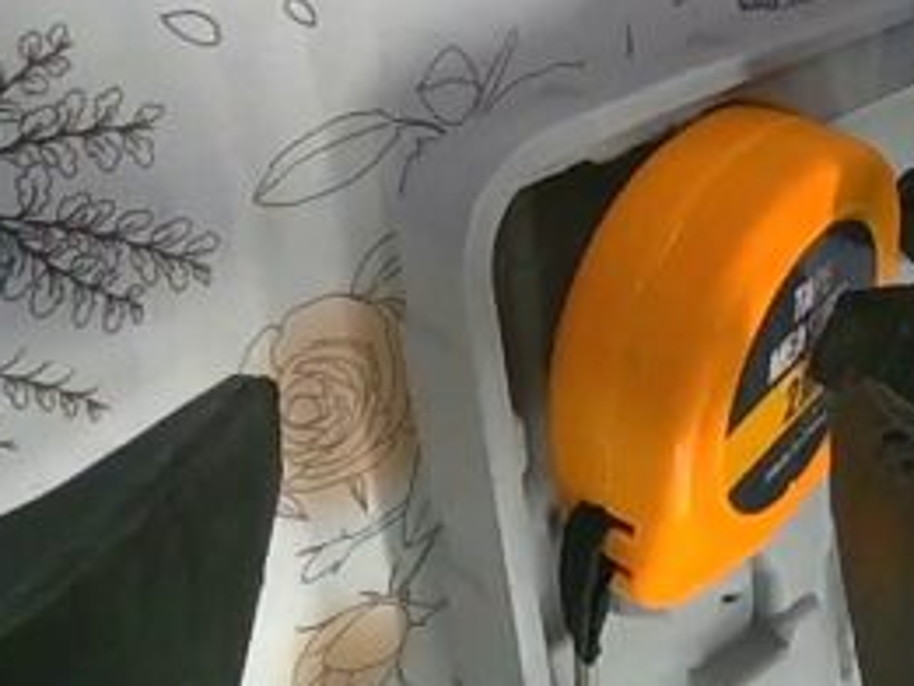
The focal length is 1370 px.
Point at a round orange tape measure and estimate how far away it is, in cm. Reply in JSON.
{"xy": [758, 218], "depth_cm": 15.8}
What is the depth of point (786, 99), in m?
0.182
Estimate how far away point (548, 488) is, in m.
0.174
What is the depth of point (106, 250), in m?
0.147
